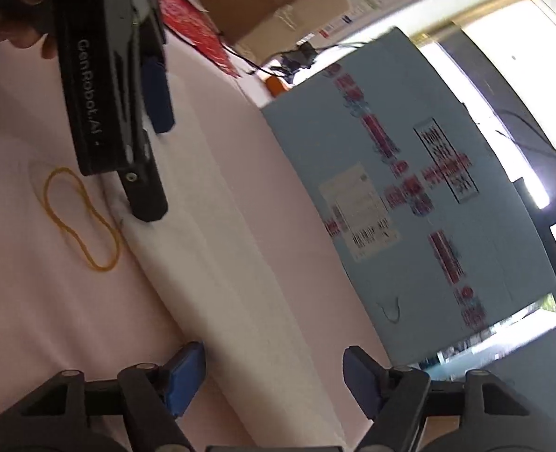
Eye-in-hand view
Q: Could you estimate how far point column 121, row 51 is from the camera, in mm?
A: 100
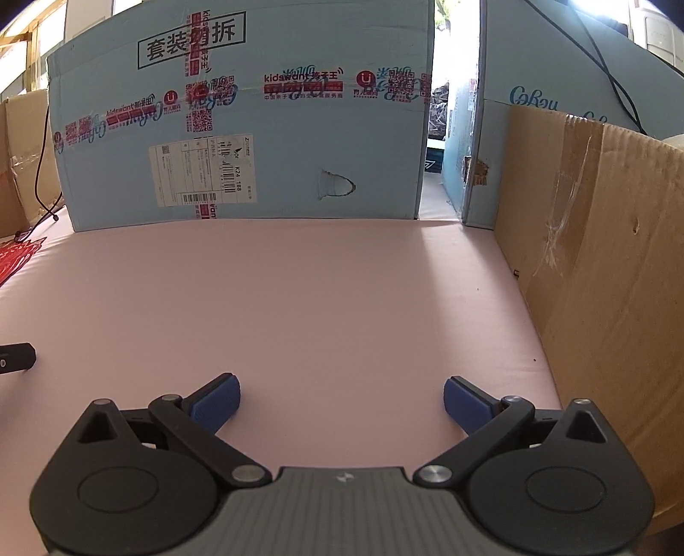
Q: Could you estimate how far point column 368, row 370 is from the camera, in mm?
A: 167
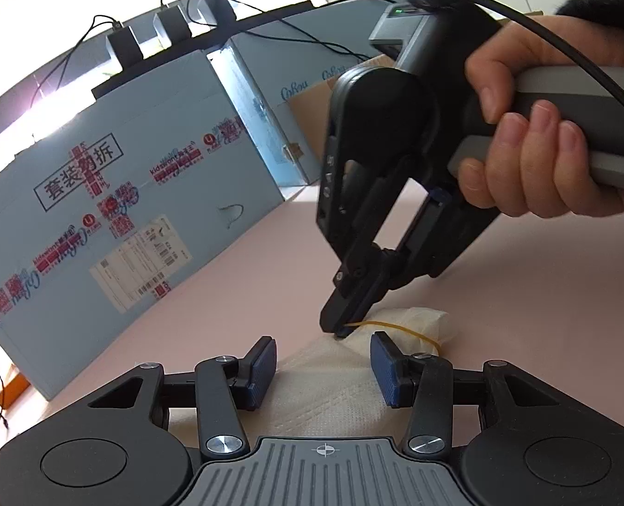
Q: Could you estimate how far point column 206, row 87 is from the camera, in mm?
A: 438
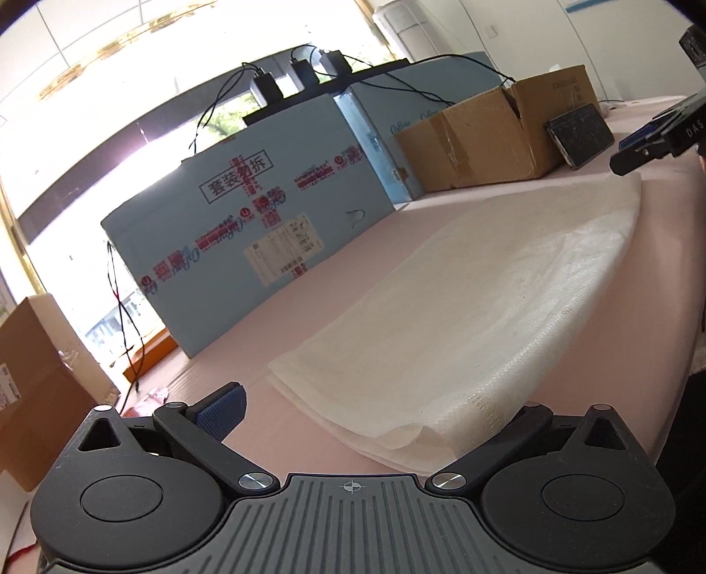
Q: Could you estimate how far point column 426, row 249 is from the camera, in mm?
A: 358
